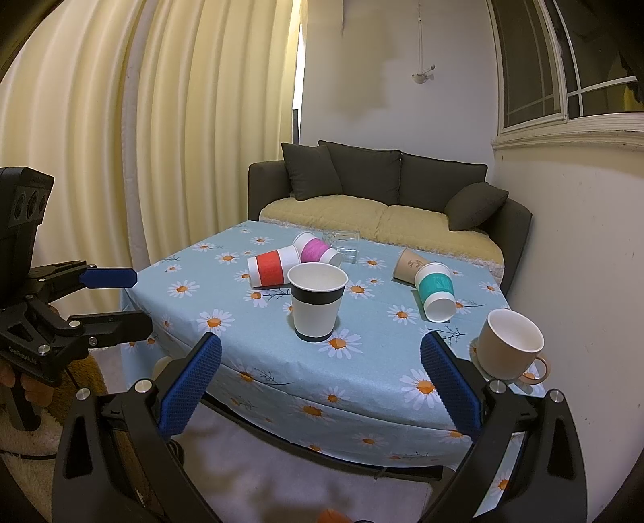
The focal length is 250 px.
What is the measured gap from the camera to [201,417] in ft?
1.812

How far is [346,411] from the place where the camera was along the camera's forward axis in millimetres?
276

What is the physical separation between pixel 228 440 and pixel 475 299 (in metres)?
0.697

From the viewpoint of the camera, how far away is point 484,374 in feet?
0.862

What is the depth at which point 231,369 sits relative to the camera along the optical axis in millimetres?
330

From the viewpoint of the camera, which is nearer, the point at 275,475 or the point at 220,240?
the point at 275,475

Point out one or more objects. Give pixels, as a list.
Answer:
- cream pleated curtain (121, 133)

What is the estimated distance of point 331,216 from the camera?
108.4 centimetres

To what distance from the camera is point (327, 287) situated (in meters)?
0.300

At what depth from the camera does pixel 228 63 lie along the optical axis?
899mm

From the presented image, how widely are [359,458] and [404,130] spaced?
1.678m

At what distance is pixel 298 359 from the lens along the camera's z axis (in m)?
0.299

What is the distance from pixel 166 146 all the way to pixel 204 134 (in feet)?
0.744

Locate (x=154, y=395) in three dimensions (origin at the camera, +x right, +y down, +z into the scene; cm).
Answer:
(-5.5, 4.3, 6.1)

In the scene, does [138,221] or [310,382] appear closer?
[310,382]

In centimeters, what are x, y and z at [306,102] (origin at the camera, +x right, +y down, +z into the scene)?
(-9.5, -121.1, 152.7)

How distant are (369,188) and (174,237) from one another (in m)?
1.111

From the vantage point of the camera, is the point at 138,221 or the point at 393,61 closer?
the point at 138,221
